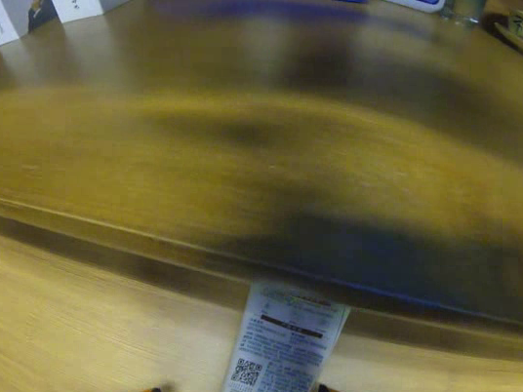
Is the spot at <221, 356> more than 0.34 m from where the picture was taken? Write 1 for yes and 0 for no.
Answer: 0
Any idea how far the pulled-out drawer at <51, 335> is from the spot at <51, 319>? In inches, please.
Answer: 0.4 in
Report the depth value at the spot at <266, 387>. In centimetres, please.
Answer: 11.2 cm
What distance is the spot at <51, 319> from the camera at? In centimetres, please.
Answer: 15.0 cm
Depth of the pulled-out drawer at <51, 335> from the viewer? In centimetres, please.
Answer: 14.5 cm
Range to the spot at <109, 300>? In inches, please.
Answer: 6.3 in
